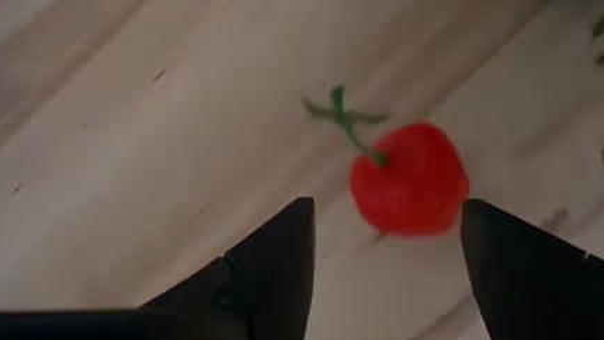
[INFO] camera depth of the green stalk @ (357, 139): 0.173 metres.
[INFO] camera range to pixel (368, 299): 0.174 metres.
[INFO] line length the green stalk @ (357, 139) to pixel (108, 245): 0.110 metres.
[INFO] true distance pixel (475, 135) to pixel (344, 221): 0.059 metres.
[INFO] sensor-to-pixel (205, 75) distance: 0.185 metres.
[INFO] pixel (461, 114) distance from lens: 0.166 metres.
